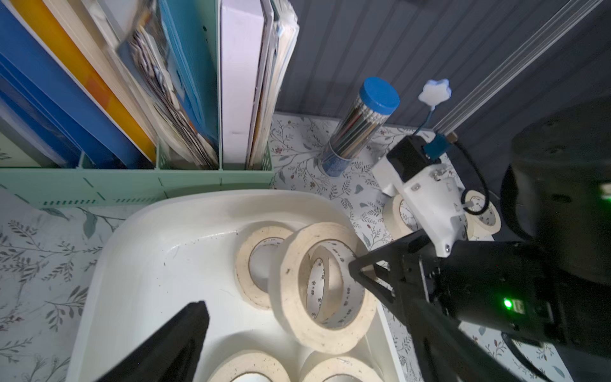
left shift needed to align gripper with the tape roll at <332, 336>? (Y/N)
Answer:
N.
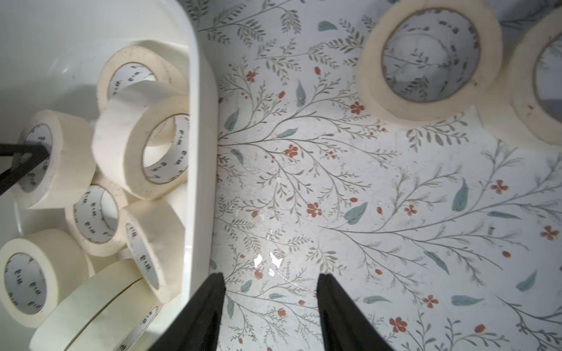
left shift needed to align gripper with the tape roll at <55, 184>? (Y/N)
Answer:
Y.
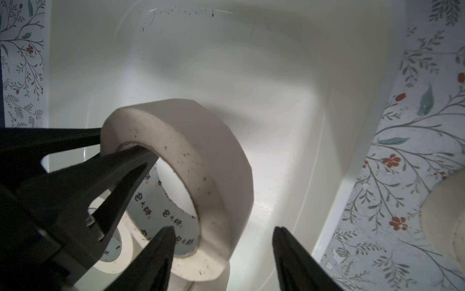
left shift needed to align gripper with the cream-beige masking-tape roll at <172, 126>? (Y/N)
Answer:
Y.
